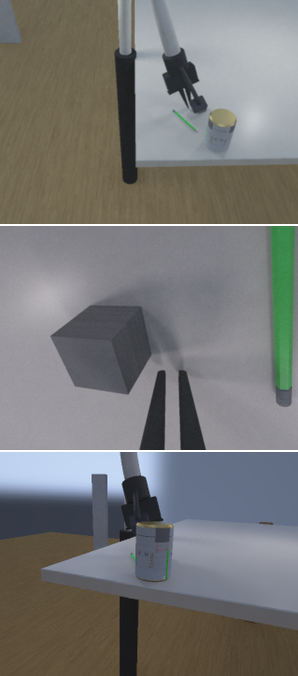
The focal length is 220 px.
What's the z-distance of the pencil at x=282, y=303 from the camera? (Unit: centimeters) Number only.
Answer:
7.8
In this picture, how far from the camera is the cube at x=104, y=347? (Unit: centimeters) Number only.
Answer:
9.1
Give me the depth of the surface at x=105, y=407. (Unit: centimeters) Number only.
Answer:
17.4
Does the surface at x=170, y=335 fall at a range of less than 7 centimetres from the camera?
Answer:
Nope
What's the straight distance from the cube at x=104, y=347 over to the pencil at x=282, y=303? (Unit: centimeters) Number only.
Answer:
7.0
